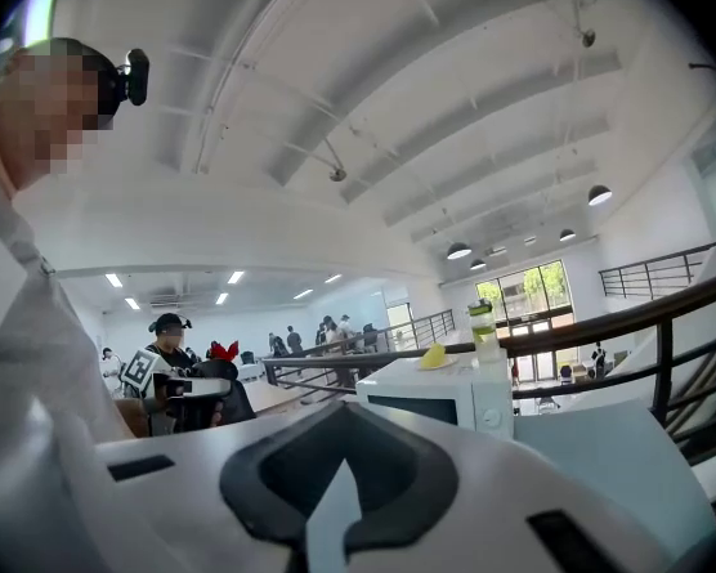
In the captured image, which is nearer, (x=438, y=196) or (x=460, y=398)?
(x=460, y=398)

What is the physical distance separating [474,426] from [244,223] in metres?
2.796

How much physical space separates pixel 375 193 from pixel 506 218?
440.3cm

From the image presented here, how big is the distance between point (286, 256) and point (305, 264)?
0.317 meters

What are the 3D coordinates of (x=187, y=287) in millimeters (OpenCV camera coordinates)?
(-5173, -57, 4737)

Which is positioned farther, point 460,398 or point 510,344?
point 510,344

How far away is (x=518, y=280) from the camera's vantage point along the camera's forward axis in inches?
237.76

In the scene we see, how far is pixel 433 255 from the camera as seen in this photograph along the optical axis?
7.127m

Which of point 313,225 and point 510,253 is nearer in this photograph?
point 313,225

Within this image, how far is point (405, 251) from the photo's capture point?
5350mm

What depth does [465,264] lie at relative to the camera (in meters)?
6.689

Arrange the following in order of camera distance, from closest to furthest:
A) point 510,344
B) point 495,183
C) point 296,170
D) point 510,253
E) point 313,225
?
point 510,344 < point 296,170 < point 313,225 < point 495,183 < point 510,253

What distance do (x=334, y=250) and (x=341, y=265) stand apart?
29.9cm

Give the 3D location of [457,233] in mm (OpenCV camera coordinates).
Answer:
(3169, -1708, 5808)

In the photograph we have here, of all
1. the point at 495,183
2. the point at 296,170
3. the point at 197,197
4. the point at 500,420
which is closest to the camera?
the point at 500,420

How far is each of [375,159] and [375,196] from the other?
39.58 inches

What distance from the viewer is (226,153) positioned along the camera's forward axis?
1910 millimetres

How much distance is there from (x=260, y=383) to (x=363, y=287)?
462.2 cm

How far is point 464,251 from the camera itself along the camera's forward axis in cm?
364.7

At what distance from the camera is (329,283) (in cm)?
619.8

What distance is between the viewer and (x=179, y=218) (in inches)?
64.28

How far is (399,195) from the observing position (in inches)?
160.19

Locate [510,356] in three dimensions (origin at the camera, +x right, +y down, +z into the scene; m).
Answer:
(0.560, 0.241, 0.584)
